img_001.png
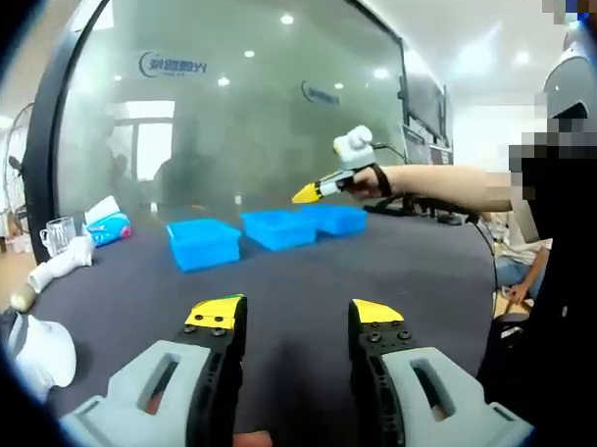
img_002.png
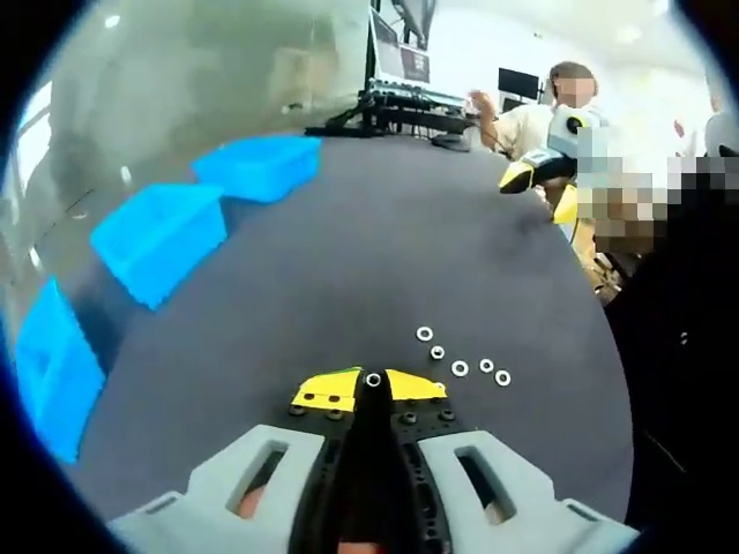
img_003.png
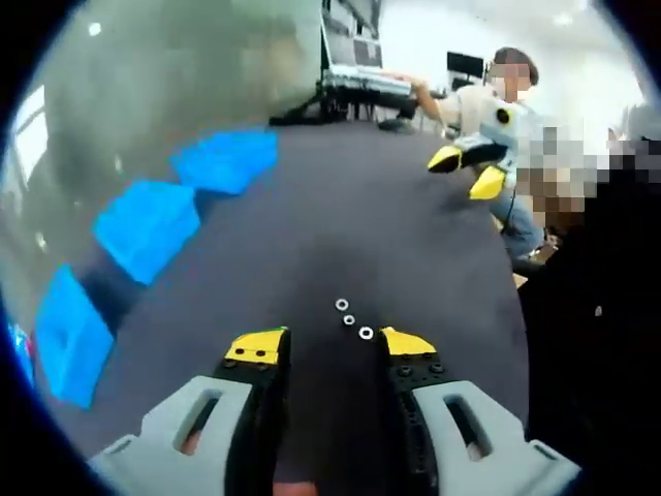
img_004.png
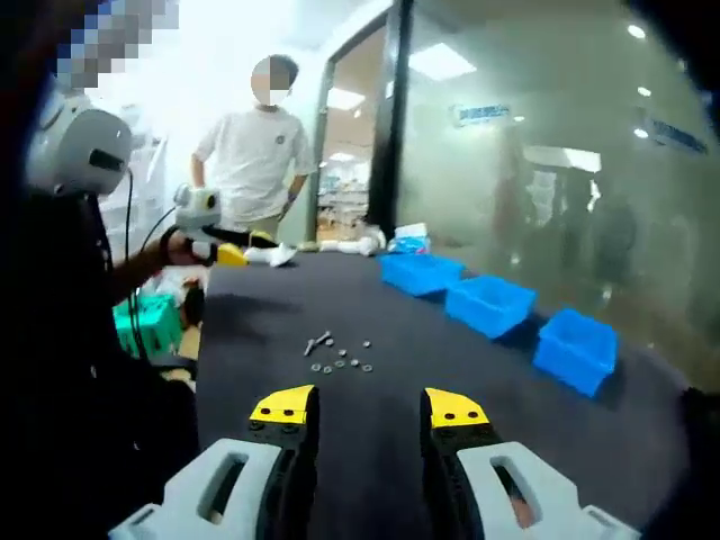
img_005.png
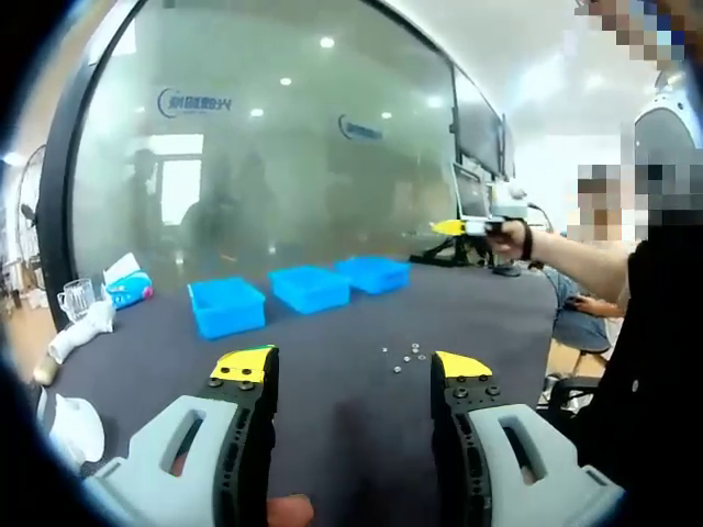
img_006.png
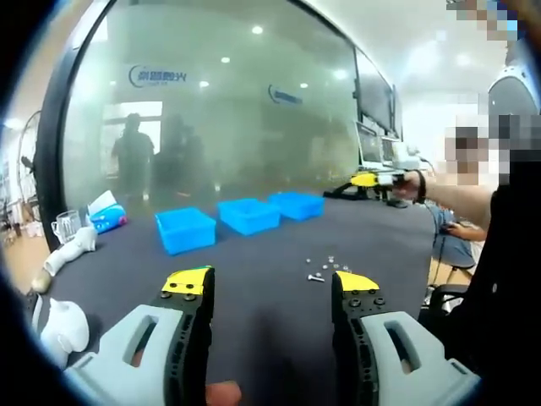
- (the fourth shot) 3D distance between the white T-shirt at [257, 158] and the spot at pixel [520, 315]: 117.7 cm
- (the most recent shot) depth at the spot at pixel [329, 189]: 113.5 cm
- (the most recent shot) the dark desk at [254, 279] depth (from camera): 24.6 cm
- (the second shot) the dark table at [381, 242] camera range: 21.0 cm
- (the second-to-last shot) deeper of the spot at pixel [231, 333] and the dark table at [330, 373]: the spot at pixel [231, 333]
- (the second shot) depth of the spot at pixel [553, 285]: 18.2 cm
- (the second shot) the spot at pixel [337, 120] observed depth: 52.6 cm
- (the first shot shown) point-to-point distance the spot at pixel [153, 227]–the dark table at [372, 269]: 59.8 cm
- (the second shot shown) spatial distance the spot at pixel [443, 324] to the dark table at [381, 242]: 9.3 cm
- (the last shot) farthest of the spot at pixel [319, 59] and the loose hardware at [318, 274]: the spot at pixel [319, 59]
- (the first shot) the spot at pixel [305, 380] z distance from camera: 12.6 cm
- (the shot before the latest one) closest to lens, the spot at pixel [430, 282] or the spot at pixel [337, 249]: the spot at pixel [430, 282]
